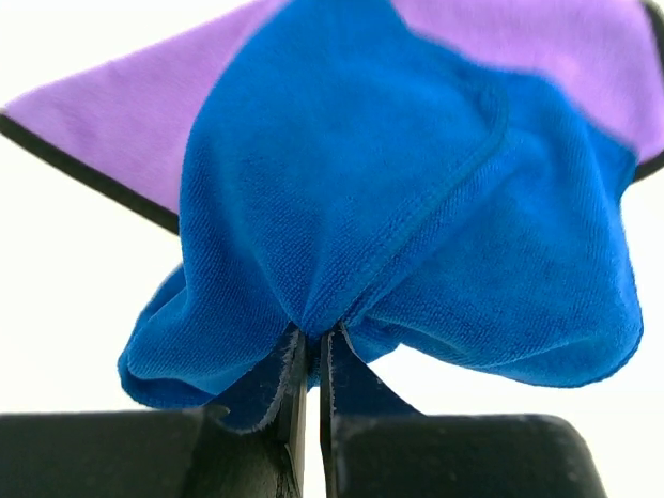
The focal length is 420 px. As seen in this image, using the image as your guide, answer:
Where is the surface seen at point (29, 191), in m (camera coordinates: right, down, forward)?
(-0.175, -0.033, 0.244)

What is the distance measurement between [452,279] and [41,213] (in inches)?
9.22

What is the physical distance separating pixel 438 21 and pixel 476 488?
0.702 ft

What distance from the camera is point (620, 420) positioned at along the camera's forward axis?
214mm

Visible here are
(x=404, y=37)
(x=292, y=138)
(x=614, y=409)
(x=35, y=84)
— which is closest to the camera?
(x=292, y=138)

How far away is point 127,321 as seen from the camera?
240 mm

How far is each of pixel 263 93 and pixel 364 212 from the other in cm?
6.8

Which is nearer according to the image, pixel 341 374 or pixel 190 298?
pixel 341 374

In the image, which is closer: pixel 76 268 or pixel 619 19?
pixel 619 19

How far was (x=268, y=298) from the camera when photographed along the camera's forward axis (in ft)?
0.469

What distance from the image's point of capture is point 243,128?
0.166 m

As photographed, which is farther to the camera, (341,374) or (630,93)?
(630,93)

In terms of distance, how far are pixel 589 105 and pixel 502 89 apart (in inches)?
2.02

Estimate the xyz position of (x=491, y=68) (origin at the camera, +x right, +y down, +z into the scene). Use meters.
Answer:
(0.073, -0.083, 0.189)

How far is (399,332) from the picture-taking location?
0.486ft

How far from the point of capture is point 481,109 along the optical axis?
0.581 feet

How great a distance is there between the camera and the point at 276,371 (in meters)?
0.093

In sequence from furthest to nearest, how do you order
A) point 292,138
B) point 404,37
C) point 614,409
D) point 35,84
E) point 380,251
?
point 35,84, point 614,409, point 404,37, point 292,138, point 380,251

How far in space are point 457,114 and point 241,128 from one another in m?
0.090

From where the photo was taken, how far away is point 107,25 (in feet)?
0.778

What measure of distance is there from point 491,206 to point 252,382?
11.5 cm

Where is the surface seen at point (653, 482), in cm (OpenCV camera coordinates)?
(17.1, 12.4, 21.3)

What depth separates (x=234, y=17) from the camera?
0.676ft
